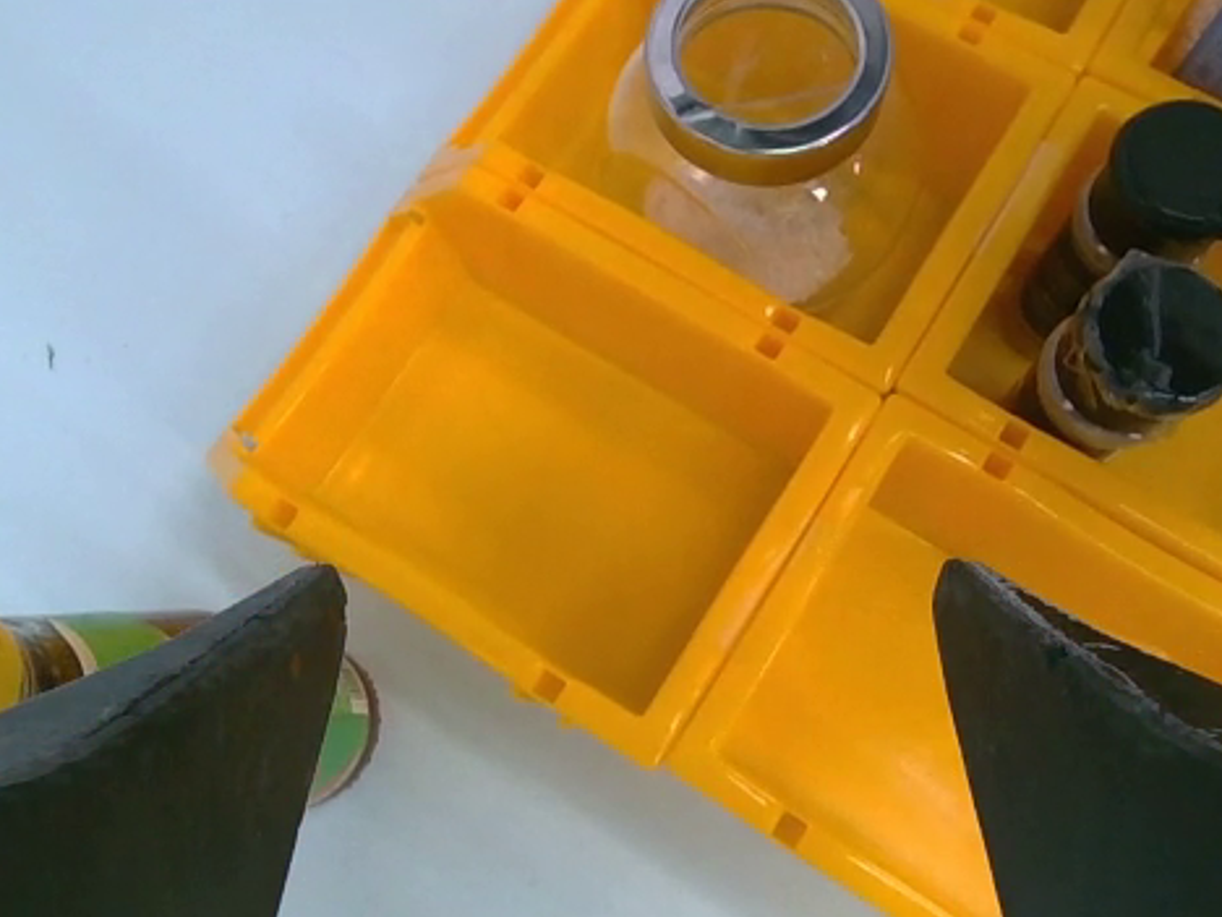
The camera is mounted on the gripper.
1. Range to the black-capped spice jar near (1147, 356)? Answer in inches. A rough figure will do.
10 in
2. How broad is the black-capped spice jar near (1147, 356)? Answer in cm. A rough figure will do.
4 cm
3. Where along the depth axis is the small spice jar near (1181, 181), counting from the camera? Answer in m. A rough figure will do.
0.27 m
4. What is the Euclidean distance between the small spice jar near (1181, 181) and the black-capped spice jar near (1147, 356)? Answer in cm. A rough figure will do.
5 cm
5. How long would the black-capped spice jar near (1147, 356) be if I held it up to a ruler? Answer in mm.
54 mm
